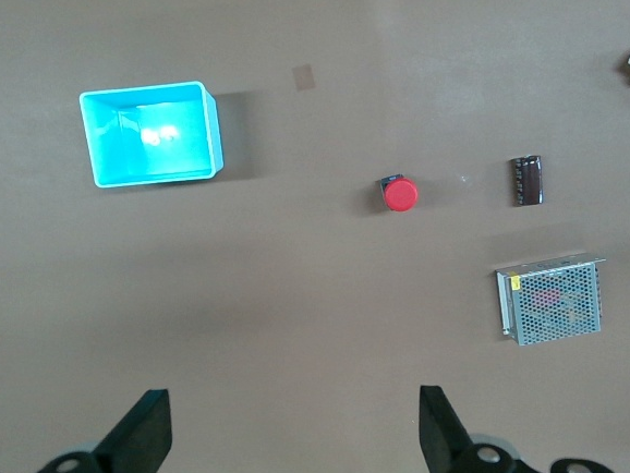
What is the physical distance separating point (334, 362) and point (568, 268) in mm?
338

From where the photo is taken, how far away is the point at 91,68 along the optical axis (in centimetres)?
54.2

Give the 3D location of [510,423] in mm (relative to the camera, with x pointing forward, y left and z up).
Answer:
(614, -290, -277)

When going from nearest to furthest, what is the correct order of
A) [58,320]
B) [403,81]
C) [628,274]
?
[403,81]
[628,274]
[58,320]

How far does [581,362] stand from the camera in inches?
23.35

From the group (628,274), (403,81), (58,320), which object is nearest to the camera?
(403,81)

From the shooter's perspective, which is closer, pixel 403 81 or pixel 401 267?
pixel 403 81

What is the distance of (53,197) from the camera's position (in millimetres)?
575

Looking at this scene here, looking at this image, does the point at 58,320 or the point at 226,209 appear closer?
the point at 226,209

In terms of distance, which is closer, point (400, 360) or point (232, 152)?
point (232, 152)

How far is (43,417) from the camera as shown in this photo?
0.638m

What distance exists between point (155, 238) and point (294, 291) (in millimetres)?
204

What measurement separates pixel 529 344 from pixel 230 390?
42.3 centimetres

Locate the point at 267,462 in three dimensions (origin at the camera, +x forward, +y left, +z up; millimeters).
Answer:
(640, 72, -345)

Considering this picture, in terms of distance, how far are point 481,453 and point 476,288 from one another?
50.9cm

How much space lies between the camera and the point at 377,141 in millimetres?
547

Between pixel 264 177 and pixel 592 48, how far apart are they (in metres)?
0.443

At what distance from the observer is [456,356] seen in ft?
1.963

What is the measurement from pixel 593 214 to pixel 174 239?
566 millimetres

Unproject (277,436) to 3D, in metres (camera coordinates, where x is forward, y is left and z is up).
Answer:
(0.631, 0.056, -0.300)

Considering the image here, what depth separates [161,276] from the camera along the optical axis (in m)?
0.591

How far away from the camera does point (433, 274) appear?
57.7 centimetres

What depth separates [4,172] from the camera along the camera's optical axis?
22.46 inches
